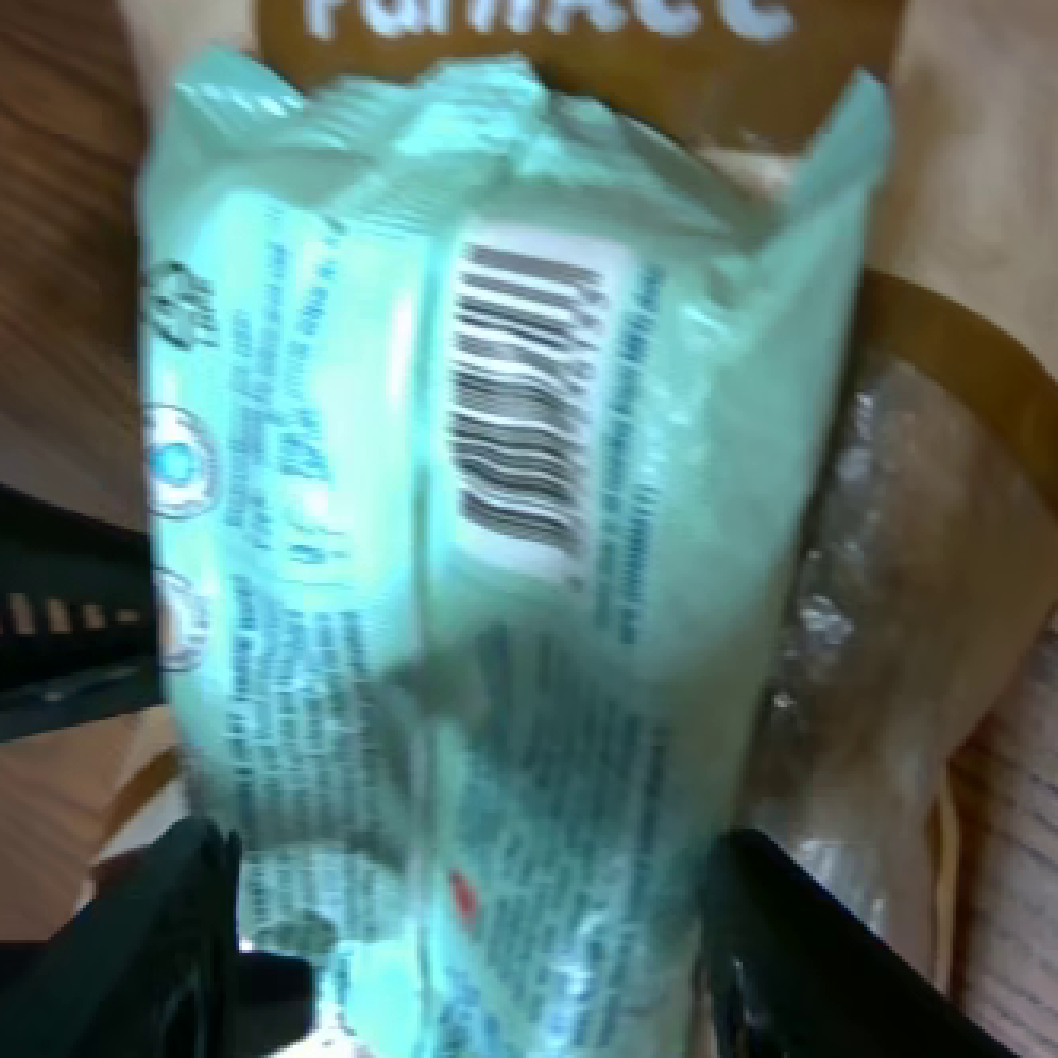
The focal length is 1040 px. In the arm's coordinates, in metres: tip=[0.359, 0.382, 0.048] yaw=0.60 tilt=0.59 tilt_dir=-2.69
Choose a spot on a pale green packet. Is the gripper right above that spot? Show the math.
Pale green packet: pixel (495, 333)
Where the gripper would land: (539, 835)
Offset right in the picture ≈ -0.005 m
Offset up in the picture ≈ 0.049 m
Picture right, in the arm's axes = (cos(yaw), sin(yaw)) = (cos(0.60), sin(0.60)) = (0.825, 0.565)
Picture up, in the arm's axes = (-sin(yaw), cos(yaw)) = (-0.565, 0.825)
Move = offset right · picture right + offset up · picture up = -0.005 · (0.825, 0.565) + 0.049 · (-0.565, 0.825) = (-0.032, 0.038) m
Target = tip + move = (0.359, 0.382) + (-0.032, 0.038) = (0.327, 0.420) m
Length of the move = √((-0.032)² + 0.038²) = 0.050 m
Lined up (within 0.02 m)? 0.050 ≥ 0.02, so no
